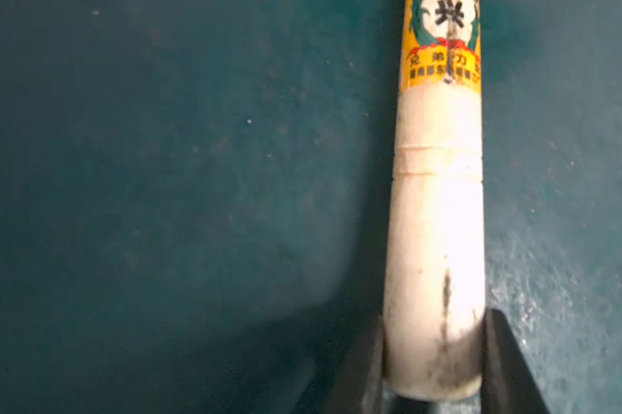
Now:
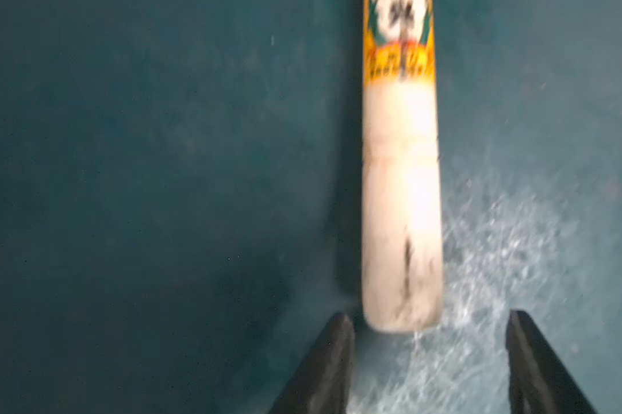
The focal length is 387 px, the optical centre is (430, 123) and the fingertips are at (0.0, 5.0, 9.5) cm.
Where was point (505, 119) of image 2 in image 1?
[531, 207]
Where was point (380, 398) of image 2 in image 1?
out of view
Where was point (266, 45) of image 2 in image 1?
[241, 126]
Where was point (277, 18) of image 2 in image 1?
[256, 93]
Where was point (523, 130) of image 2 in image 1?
[554, 218]
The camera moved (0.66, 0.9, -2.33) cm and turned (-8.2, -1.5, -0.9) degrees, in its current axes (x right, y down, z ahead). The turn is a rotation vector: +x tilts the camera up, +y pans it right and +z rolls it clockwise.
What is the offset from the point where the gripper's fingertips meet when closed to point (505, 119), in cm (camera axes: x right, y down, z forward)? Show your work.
In image 1: (531, 207)
Lens distortion: small
With the camera's turn undone = (531, 207) rotated by (8.2, 1.5, 0.9) degrees = (539, 152)
Shift in x = 539 - 505 = 34 px
Pixels from centre = 539 - 430 = 109 px
Depth = (focal length * move right - pixels from centre * move ahead) / shift = (387 * 0.66 - 109 * (-2.33)) / 34 = (255.42 - (-253.97)) / 34 = 509.39 / 34 = 15.0 cm
Right of the camera = (x - centre x) * depth / focal length = (505 - 430) * 15.0 / 387 = 2.9 cm
Down from the camera = (y - centre y) * depth / focal length = (119 - 123) * 15.0 / 387 = -0.2 cm
From the fingertips = (right, down, depth) - fingertips = (2.9, -0.2, 15.0) - (0.0, 5.0, 9.5) = (2.9, -5.2, 5.5) cm
Between the fingers? no
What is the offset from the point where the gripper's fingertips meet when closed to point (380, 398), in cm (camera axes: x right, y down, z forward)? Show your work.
In image 1: out of view, so can't triangulate
Estimated depth: about 11.9 cm
Right of the camera: about -1.6 cm
Down from the camera: about 7.9 cm
From the fingertips = (right, down, depth) - fingertips = (-1.6, 7.9, 11.9) - (0.0, 5.0, 9.5) = (-1.6, 2.9, 2.4) cm
Between the fingers? no
